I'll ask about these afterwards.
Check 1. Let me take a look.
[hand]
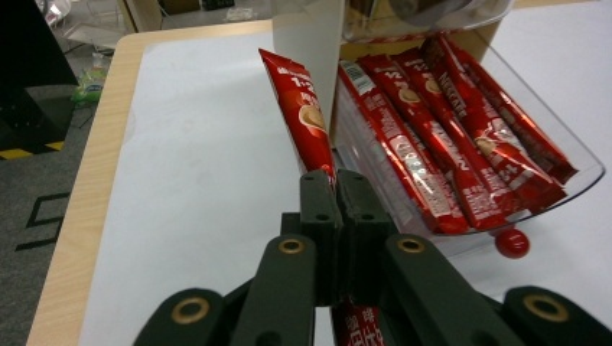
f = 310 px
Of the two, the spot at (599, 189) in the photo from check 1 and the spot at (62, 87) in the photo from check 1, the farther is the spot at (62, 87) in the photo from check 1.
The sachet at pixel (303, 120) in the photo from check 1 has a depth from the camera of 5.1 inches.
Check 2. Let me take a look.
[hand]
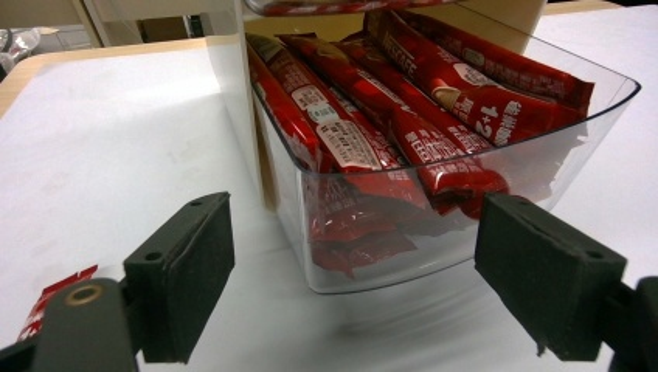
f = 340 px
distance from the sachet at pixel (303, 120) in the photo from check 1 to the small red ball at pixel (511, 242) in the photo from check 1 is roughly 5.5 inches
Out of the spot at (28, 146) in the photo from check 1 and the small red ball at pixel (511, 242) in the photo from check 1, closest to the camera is the small red ball at pixel (511, 242) in the photo from check 1.
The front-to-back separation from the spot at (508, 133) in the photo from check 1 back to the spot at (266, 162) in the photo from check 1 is 2.3 inches.
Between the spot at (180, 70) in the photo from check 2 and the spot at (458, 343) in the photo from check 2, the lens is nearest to the spot at (458, 343) in the photo from check 2.
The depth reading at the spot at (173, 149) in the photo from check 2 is 8.5 inches.
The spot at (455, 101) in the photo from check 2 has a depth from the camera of 5.6 inches.
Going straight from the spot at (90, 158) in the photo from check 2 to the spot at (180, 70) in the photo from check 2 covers 4.7 inches.
